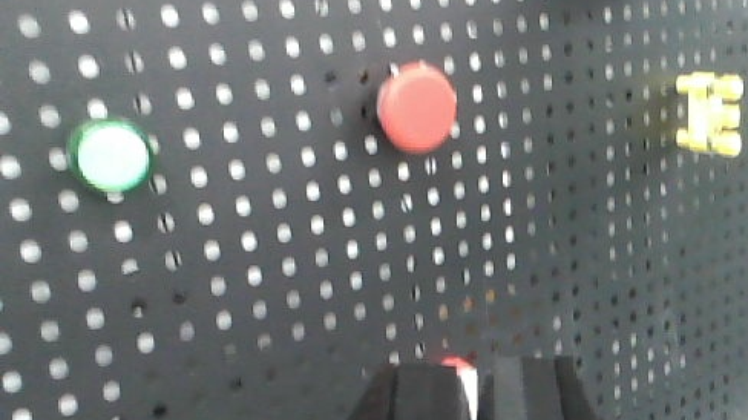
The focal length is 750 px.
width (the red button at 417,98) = 1.5 inches
